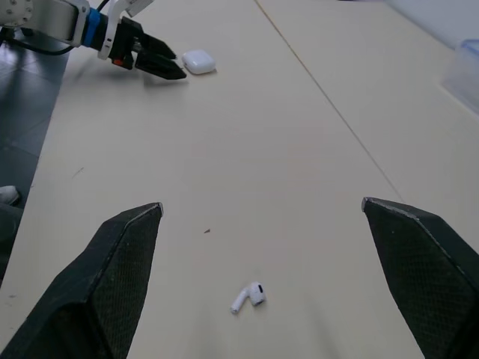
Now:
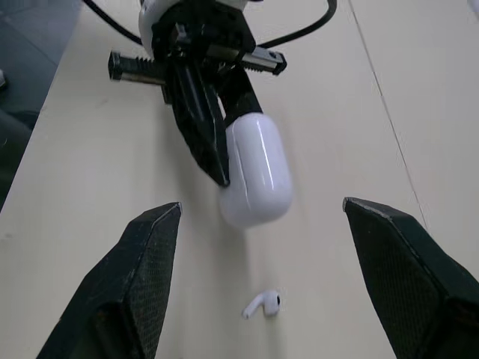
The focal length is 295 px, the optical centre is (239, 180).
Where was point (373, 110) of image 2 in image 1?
[322, 113]
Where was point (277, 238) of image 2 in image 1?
[252, 237]
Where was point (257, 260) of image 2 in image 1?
[237, 260]
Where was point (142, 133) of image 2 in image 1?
[116, 182]
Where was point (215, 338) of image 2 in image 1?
[209, 336]
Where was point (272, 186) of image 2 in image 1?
moved
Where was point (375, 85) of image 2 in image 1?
[319, 93]
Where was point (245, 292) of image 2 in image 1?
[230, 290]
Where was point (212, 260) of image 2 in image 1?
[194, 269]
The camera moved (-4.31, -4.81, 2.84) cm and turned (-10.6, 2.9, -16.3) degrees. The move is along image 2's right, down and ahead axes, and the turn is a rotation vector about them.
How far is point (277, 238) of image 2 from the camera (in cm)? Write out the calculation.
In image 1: (252, 237)
Lens distortion: small
Without the rotation = (252, 237) rotated by (10.6, -2.9, 16.3) degrees = (229, 182)
Shift in y = 182 − 238 = -56 px
Pixels from centre = 182 − 180 = 2 px
Depth = (focal length × move down − pixels from centre × move ahead) / shift = (295 × (-4.81) − 2 × 2.84) / (-56) = (-1418.95 − 5.68) / (-56) = -1424.63 / (-56) = 25.4 cm
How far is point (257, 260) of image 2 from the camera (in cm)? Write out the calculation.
In image 1: (237, 260)
Lens distortion: small
Without the rotation = (237, 260) rotated by (10.6, -2.9, 16.3) degrees = (208, 199)
Shift in y = 199 − 260 = -61 px
Pixels from centre = 199 − 180 = 19 px
Depth = (focal length × move down − pixels from centre × move ahead) / shift = (295 × (-4.81) − 19 × 2.84) / (-61) = (-1418.95 − 53.96) / (-61) = -1472.91 / (-61) = 24.1 cm
